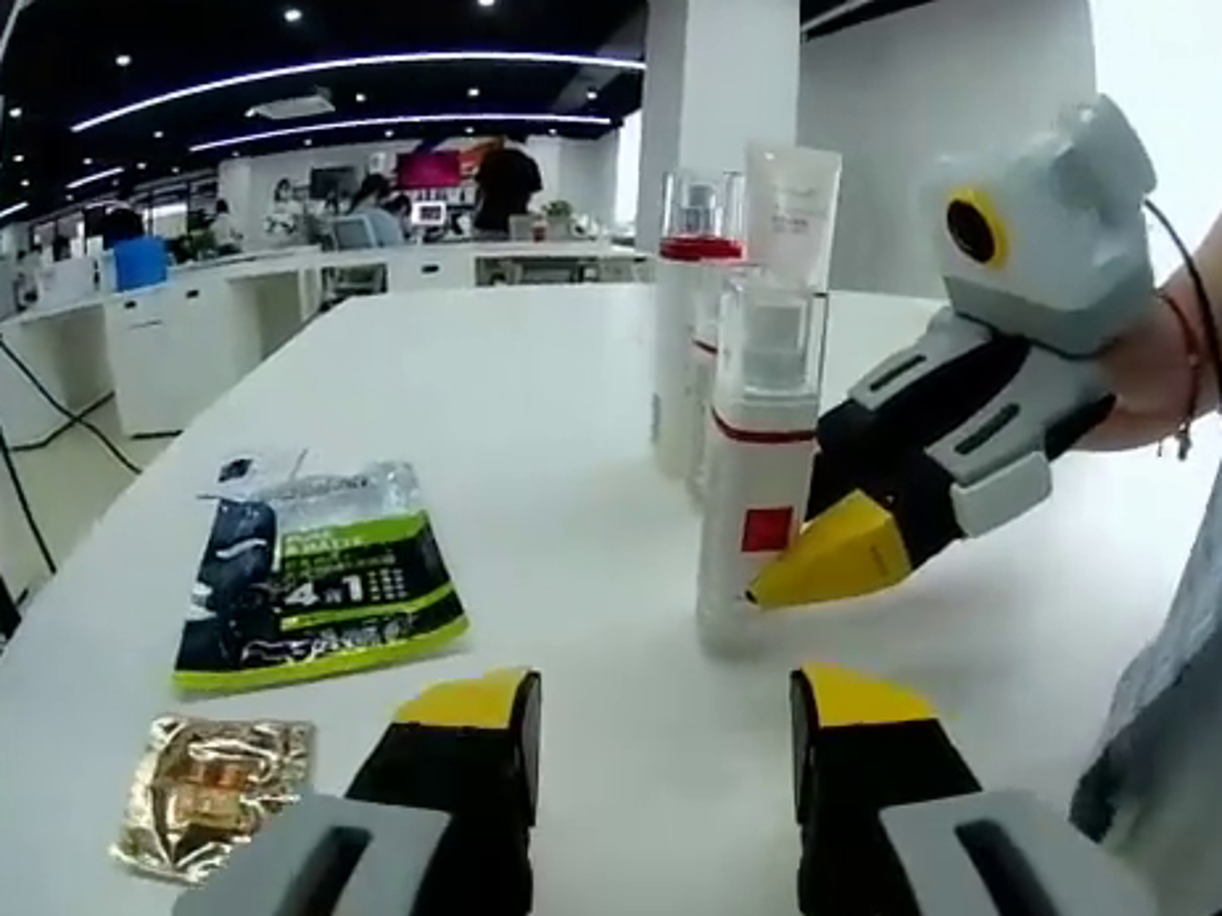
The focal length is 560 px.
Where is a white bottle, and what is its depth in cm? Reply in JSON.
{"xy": [764, 423], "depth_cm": 14.7}
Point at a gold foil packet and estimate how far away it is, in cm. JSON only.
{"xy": [257, 766], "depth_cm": 10.7}
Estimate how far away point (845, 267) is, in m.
3.307
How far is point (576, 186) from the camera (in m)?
5.213
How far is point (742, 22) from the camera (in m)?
2.405
